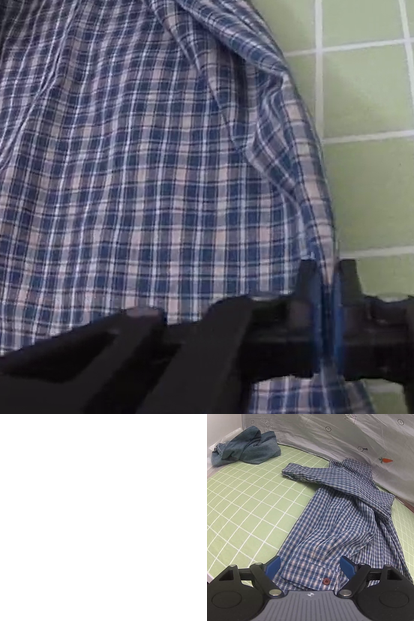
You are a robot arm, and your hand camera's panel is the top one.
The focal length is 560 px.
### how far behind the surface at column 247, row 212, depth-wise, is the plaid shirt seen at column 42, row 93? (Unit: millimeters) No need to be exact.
55mm

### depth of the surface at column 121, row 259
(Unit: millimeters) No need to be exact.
215mm

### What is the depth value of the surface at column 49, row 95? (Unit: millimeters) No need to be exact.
259mm

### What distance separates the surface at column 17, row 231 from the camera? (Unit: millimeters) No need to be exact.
234mm

